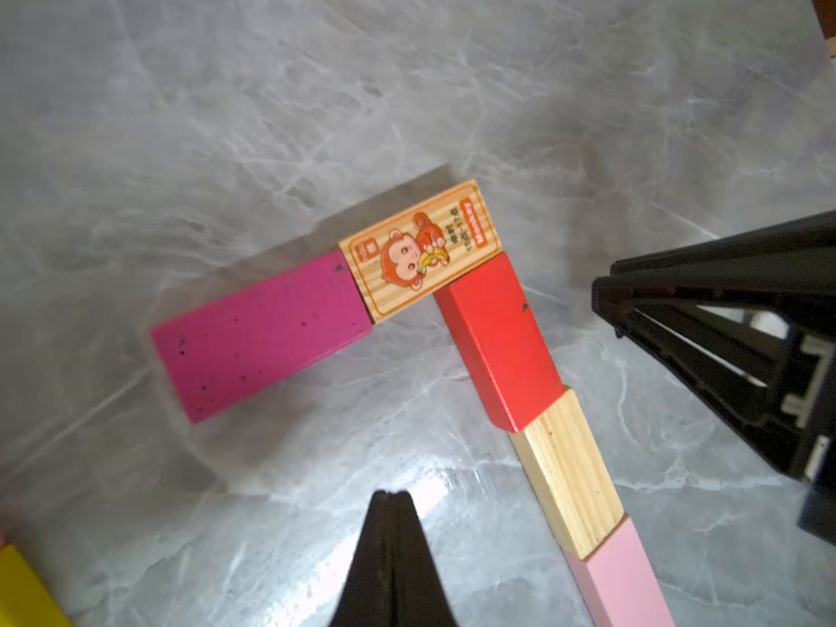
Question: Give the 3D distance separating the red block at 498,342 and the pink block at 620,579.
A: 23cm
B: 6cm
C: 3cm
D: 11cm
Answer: D: 11cm

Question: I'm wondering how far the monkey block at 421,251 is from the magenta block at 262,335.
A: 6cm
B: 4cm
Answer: A: 6cm

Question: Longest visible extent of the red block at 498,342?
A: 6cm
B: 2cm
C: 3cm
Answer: A: 6cm

